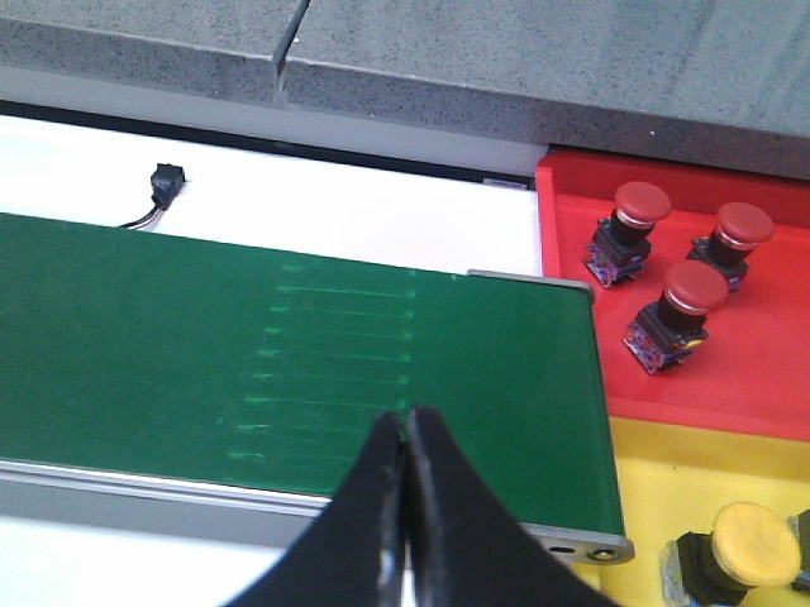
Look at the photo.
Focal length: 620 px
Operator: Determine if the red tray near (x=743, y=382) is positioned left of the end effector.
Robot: no
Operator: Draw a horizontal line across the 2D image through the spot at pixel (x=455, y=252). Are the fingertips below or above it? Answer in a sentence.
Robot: In the 2D image, the fingertips are below the spot at pixel (x=455, y=252).
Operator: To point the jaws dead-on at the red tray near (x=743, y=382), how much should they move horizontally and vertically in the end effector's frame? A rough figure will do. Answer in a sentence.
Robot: The alignment correction needed for the red tray near (x=743, y=382) in gripper coordinates is 227 mm right and 138 mm down.
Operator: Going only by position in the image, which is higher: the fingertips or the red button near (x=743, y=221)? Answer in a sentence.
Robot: In the image, the red button near (x=743, y=221) appears higher than the fingertips.
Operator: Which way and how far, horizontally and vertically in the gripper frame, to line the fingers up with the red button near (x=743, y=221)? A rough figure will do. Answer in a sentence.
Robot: The alignment correction needed for the red button near (x=743, y=221) in the gripper frame is 224 mm right and 35 mm down.
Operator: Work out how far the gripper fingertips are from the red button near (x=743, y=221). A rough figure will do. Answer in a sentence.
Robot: The distance from the fingertips to the red button near (x=743, y=221) is 388 mm.
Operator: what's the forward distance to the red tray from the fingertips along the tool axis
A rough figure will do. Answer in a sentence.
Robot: Measured along the approach axis, the fingertips are short of the red tray by 281 mm.
